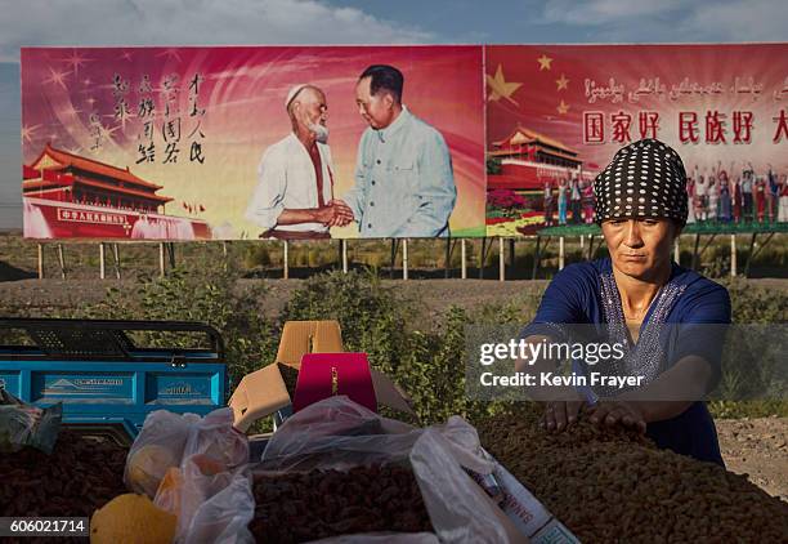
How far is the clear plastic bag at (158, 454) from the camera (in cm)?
178.4
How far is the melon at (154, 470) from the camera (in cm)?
174.8
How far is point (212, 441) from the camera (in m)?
1.833
